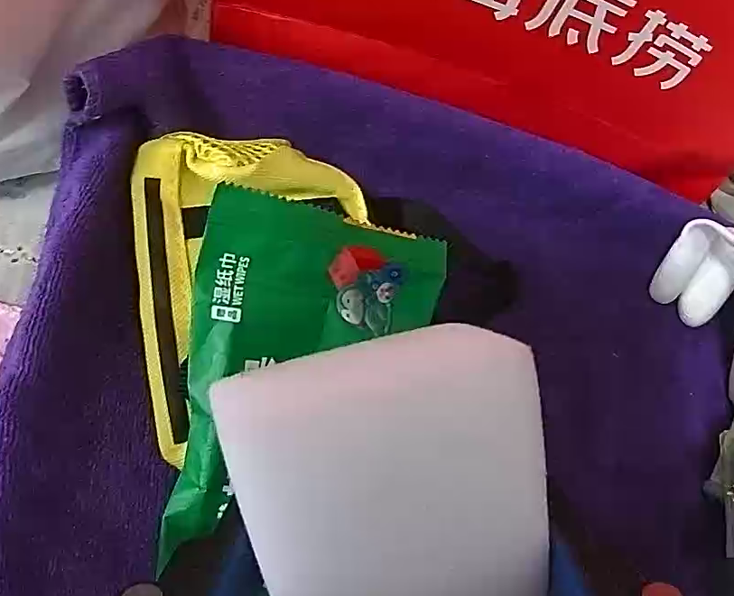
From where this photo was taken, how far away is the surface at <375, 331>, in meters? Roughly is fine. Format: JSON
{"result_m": 0.12}
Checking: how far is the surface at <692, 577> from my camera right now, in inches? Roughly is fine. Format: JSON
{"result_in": 7}
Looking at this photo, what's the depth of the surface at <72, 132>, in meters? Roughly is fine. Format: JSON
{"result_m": 0.15}
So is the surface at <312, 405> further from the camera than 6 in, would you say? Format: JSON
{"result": false}
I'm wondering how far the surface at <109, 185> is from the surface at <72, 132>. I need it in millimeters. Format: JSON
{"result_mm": 24}
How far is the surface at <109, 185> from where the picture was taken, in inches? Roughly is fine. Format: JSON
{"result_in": 6}
